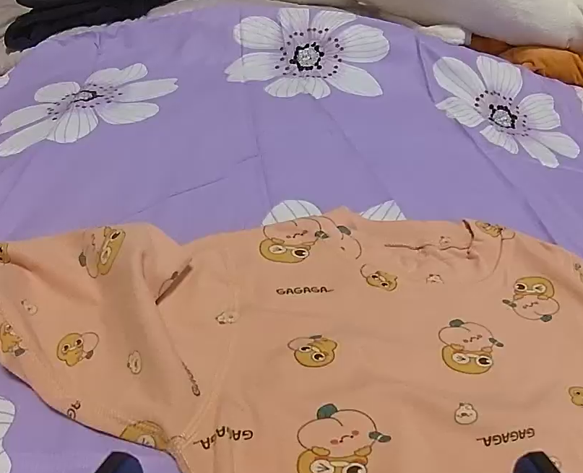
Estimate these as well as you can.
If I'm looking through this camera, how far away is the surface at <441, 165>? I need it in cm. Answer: 43.9 centimetres
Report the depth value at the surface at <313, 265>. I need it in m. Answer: 0.298 metres
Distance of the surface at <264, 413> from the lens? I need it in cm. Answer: 20.1 centimetres
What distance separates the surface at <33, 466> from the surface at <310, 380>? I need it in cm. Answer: 15.1 centimetres
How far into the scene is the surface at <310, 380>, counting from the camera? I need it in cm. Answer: 21.8 centimetres
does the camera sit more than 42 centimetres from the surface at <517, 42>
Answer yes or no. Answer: yes
